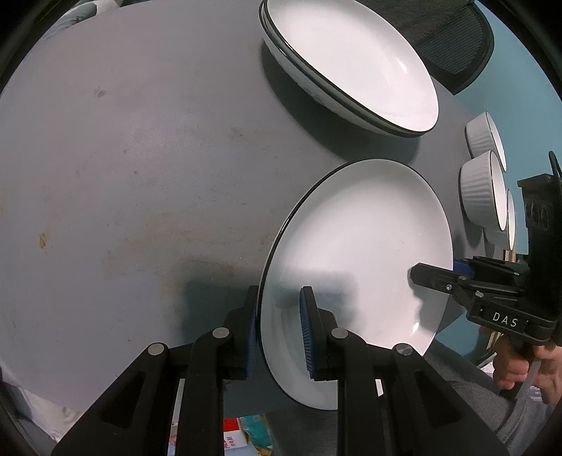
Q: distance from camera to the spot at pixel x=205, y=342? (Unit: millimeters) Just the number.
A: 69
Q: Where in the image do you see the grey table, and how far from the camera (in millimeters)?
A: x=123, y=158, 95 mm
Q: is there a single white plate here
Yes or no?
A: yes
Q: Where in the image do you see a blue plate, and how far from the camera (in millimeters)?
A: not found
